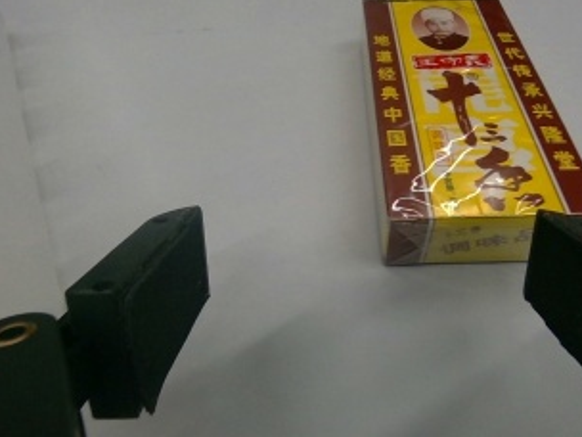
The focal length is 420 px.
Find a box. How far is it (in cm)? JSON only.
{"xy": [475, 121], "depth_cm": 12.9}
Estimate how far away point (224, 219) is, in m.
0.140
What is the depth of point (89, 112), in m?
0.176
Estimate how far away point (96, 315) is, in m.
0.062
